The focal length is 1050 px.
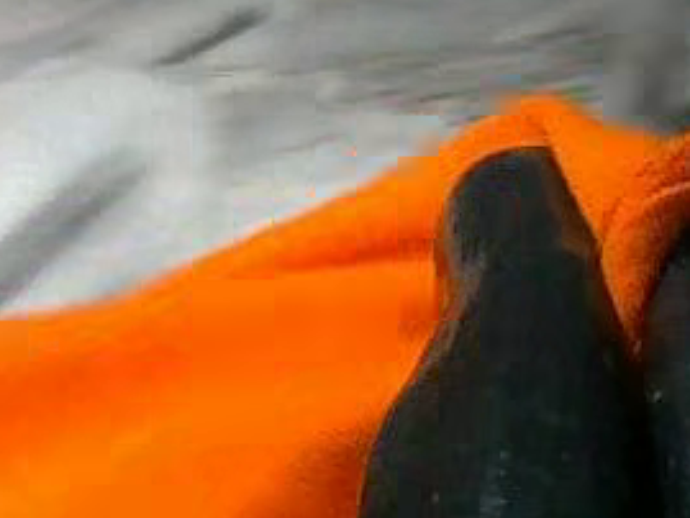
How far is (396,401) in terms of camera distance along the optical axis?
0.069m

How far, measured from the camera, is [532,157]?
8.6 cm

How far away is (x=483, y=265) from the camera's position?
0.072 meters

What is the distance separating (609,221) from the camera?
73 millimetres

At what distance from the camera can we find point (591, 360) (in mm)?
64

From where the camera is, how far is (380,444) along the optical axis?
67mm

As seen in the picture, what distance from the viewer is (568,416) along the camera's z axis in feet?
0.198

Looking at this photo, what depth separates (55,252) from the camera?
4.059 feet

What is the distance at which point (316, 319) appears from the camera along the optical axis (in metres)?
0.116

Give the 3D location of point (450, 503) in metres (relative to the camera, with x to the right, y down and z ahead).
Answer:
(0.006, 0.013, 0.059)
